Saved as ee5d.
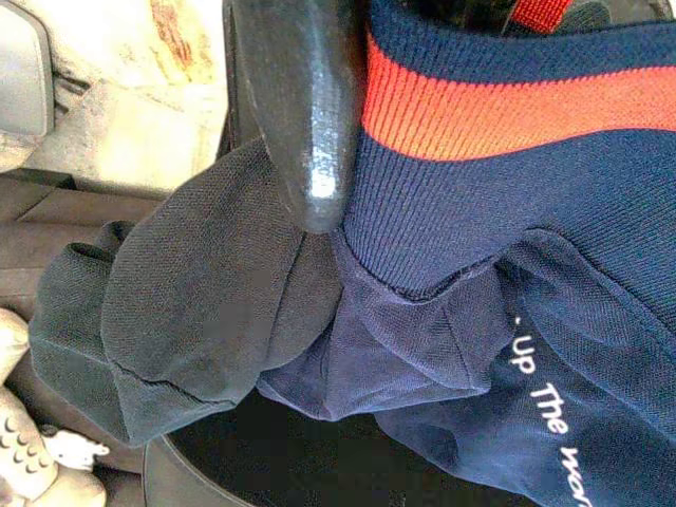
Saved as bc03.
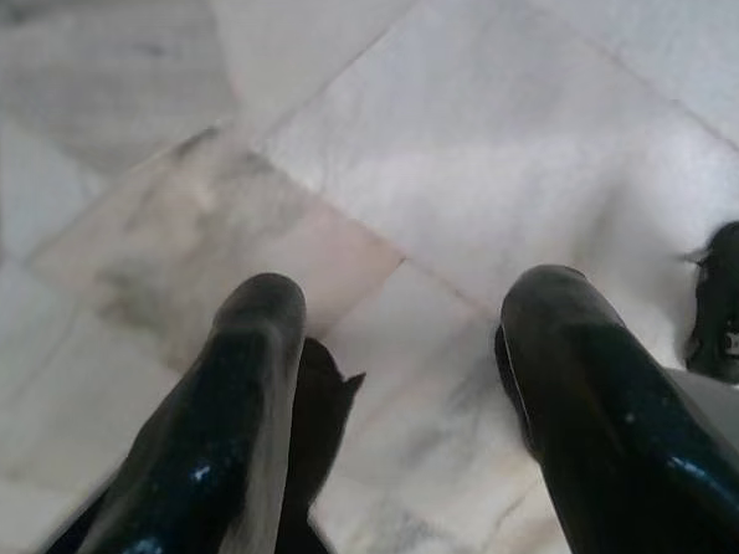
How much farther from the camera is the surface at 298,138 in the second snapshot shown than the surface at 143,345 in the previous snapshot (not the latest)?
47.2 cm

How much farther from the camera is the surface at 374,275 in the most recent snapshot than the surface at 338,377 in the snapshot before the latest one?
43.4 cm

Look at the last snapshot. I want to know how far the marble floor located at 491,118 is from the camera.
About 57.1 cm

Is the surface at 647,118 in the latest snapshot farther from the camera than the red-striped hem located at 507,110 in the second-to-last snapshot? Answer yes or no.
Yes

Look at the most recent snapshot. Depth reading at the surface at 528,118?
About 56.7 cm

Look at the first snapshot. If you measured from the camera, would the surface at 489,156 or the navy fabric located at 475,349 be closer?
The surface at 489,156

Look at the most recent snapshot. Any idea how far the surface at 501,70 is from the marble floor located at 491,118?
About 5.4 cm

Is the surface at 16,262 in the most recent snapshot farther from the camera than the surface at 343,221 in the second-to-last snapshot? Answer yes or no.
Yes

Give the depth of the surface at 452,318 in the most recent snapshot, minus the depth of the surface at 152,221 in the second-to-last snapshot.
47.5 cm

